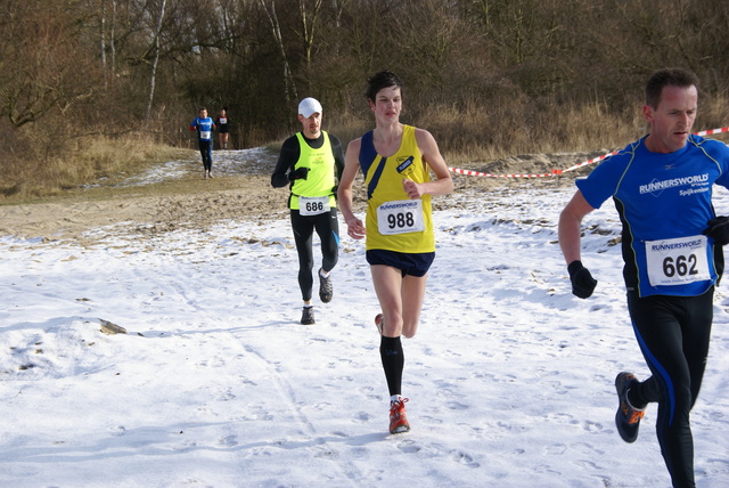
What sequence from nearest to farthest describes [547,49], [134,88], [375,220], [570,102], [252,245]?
[375,220] < [252,245] < [570,102] < [547,49] < [134,88]

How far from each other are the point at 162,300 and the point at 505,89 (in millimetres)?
20177

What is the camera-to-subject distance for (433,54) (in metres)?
28.6

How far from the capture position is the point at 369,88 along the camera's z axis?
4.23 meters

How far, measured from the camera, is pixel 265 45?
4028 cm

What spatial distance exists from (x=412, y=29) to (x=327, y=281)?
24.5 m

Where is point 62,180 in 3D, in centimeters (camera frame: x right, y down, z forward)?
(-841, -176, 2022)

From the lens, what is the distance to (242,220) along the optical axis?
13914mm

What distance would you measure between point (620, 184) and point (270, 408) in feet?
8.09

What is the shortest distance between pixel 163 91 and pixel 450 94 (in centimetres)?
1930

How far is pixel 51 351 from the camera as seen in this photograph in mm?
5637

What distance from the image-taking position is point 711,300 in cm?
301

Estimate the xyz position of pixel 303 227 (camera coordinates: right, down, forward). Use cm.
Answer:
(-55, -15, 655)

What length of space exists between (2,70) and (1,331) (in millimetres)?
17949

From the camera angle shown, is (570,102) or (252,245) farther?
(570,102)

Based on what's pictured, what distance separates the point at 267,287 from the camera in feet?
27.9

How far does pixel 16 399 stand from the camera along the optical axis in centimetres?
466

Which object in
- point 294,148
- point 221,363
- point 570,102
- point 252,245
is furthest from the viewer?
point 570,102

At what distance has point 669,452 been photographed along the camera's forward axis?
108 inches

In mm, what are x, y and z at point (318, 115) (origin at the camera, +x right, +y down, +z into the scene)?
(-408, -1132, 6426)

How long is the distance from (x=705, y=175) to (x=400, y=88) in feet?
5.99

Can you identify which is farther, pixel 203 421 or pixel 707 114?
pixel 707 114

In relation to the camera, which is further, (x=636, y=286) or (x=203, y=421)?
(x=203, y=421)
